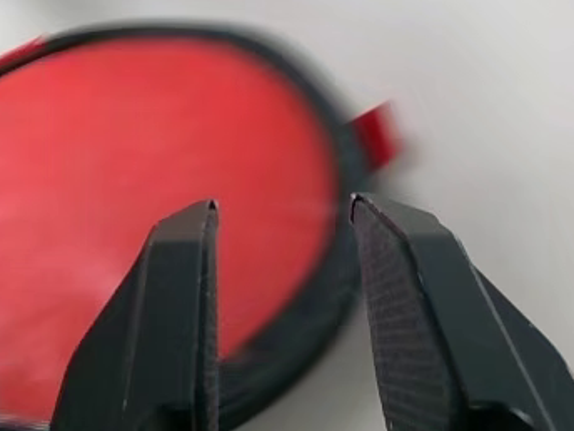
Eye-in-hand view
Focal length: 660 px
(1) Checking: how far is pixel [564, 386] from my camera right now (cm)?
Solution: 6.7 cm
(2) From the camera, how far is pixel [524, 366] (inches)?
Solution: 2.7 in
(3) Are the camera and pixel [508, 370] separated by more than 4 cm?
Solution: yep
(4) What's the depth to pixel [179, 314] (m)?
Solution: 0.069 m
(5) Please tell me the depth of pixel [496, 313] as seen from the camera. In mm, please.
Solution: 72 mm
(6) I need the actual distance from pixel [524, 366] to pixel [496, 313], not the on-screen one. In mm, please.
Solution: 7 mm
